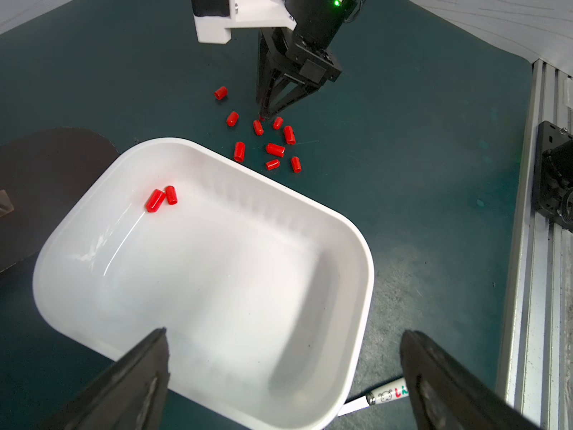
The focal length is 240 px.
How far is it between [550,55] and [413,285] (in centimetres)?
63.2

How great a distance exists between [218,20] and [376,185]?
248mm

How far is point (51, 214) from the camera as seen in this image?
225 mm

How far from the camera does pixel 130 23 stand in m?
0.351

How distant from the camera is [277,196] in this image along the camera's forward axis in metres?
0.237

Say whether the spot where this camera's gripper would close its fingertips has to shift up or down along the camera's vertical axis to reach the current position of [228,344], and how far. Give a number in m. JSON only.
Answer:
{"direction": "down", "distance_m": 0.063}

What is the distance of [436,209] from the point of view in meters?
0.327

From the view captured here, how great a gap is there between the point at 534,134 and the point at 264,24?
0.516 metres

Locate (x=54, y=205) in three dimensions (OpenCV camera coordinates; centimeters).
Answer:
(-21.8, -0.9, 22.8)

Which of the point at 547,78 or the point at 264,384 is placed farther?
the point at 547,78

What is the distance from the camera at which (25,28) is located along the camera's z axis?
31.4 centimetres

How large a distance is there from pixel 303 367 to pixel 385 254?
14.8cm

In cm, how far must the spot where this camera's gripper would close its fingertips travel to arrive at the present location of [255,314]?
15.2

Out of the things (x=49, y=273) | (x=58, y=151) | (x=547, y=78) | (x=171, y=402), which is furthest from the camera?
(x=547, y=78)

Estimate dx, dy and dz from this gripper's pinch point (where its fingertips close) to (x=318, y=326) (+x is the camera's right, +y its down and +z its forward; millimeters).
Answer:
(31, 55, 144)

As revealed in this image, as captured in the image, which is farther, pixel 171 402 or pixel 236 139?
pixel 236 139

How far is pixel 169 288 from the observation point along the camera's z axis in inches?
9.24

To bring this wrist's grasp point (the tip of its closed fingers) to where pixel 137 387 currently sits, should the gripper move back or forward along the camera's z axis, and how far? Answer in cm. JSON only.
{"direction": "back", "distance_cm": 1.9}

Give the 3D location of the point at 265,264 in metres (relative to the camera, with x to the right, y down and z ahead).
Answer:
(-0.022, 0.049, 0.258)

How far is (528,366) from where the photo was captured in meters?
0.269

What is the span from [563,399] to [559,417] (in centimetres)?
1.9

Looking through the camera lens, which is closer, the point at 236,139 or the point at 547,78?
the point at 236,139

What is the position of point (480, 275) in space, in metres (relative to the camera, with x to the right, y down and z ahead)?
(0.245, 0.071, 0.302)

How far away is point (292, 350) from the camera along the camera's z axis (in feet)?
0.765

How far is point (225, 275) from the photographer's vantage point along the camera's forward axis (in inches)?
9.75

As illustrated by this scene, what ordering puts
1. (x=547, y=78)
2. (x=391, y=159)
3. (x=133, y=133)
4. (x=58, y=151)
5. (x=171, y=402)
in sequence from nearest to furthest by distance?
(x=171, y=402) → (x=58, y=151) → (x=133, y=133) → (x=391, y=159) → (x=547, y=78)

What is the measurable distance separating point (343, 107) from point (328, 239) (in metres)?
0.218
